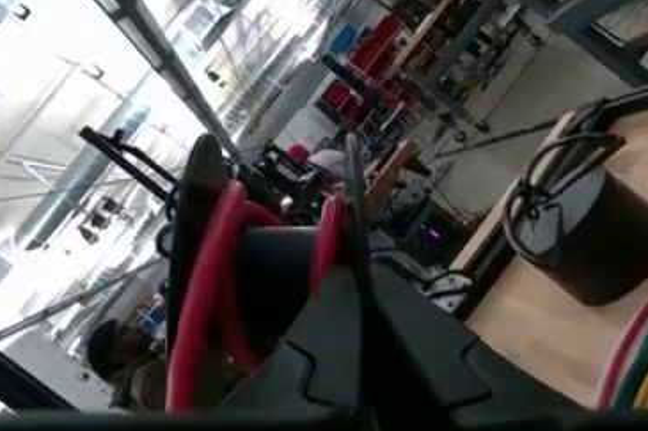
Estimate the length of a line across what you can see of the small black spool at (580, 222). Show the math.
Actual span ≈ 10.9 cm
Edge pixels: (522, 256), (635, 192)
Apparent span = √((635 − 522)² + (256 − 192)²) = 130 px
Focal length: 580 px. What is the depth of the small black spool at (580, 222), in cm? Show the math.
Distance from the camera = focal length × actual span / apparent span = 580 × 10.9 / 130 = 48.6 cm
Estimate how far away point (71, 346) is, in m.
5.21
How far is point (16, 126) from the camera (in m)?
4.25
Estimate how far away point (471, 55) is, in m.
5.45
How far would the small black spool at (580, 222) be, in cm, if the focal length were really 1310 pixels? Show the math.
Distance from the camera = focal length × actual span / apparent span = 1310 × 10.9 / 130 = 109.8 cm
